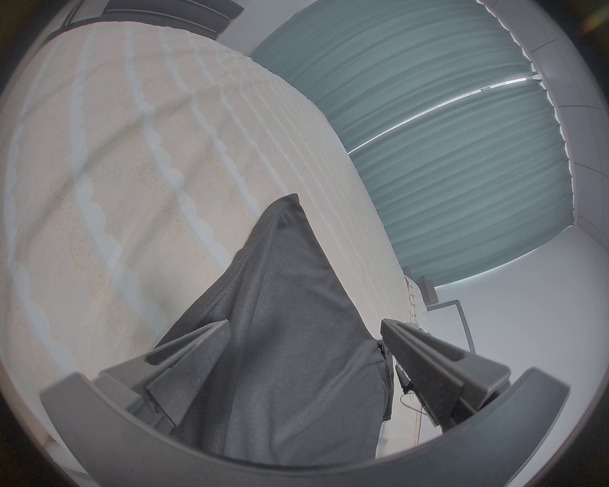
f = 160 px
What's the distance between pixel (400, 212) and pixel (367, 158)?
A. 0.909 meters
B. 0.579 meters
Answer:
B
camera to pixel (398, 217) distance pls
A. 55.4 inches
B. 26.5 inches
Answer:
A
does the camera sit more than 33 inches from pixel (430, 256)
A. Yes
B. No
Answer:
A
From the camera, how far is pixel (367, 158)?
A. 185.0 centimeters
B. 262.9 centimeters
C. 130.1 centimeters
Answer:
C
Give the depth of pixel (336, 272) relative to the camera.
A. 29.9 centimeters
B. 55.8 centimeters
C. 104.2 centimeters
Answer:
A
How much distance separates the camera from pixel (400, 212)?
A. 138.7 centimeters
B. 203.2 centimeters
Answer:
A
